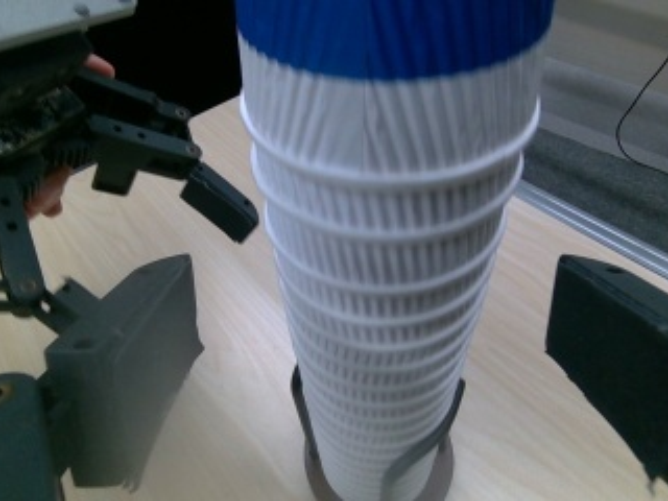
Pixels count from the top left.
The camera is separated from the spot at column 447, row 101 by 9 centimeters.
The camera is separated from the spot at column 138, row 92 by 21 centimeters.
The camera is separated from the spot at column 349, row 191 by 10 centimeters.
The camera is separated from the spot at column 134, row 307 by 7 centimeters.
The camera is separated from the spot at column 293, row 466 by 33 centimeters.
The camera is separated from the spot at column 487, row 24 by 8 centimeters.
